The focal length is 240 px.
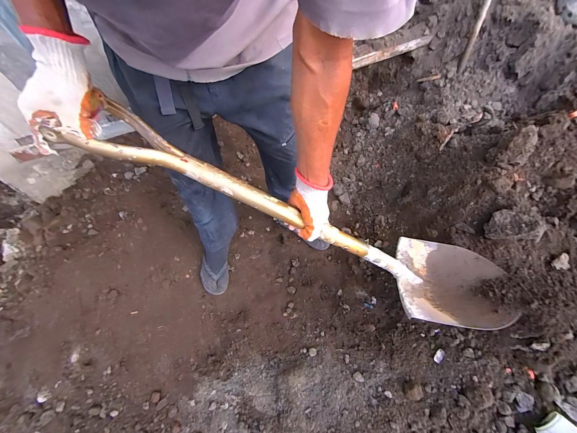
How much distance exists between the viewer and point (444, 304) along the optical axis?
0.603 meters

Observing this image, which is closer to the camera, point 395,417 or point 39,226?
point 395,417

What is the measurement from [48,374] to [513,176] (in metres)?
1.593

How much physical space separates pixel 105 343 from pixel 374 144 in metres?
1.292

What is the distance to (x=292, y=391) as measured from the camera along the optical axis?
2.295ft

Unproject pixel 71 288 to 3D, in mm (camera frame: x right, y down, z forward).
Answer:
(-788, 262, 881)

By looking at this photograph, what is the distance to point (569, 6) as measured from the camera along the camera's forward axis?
2.990 ft

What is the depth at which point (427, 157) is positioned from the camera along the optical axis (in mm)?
934

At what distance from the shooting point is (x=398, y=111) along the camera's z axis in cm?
115.0

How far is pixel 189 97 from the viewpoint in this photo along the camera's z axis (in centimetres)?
48.1

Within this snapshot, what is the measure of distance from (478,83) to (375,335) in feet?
3.552

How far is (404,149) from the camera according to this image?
3.312 ft

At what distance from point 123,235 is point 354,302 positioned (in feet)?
3.058

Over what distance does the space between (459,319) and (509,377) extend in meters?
0.310

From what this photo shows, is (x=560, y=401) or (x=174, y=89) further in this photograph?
(x=560, y=401)

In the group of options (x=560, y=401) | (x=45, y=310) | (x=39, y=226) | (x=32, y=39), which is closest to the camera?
(x=32, y=39)

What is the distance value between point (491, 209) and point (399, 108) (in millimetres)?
656

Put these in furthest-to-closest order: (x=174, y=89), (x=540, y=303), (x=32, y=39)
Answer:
(x=540, y=303)
(x=174, y=89)
(x=32, y=39)

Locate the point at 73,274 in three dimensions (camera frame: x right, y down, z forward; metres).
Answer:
(-0.792, 0.214, 0.896)

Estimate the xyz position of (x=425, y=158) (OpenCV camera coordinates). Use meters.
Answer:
(0.531, -0.224, 0.939)

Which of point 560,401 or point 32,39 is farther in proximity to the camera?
point 560,401

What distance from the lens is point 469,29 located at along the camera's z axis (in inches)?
39.36

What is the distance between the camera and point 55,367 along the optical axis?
0.777 metres
